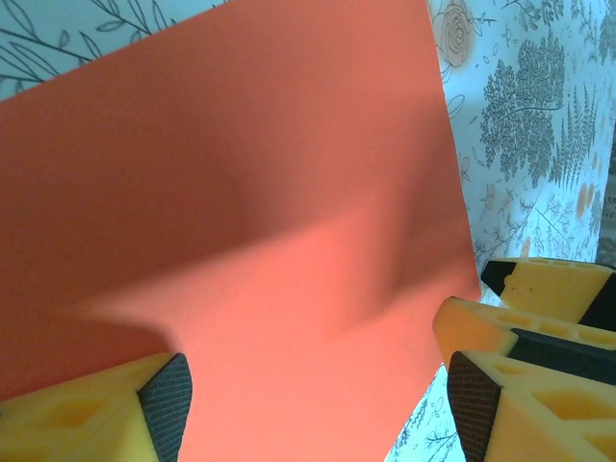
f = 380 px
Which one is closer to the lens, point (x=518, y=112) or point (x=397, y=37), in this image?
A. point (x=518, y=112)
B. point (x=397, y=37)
B. point (x=397, y=37)
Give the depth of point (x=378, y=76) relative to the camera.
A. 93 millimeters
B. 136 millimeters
B. 136 millimeters
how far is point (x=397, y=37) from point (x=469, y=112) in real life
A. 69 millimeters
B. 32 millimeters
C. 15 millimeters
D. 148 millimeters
A. 69 millimeters
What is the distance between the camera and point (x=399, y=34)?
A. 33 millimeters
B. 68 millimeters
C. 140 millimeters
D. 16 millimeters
C. 140 millimeters
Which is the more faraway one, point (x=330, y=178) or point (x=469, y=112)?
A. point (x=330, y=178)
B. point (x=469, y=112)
B. point (x=469, y=112)
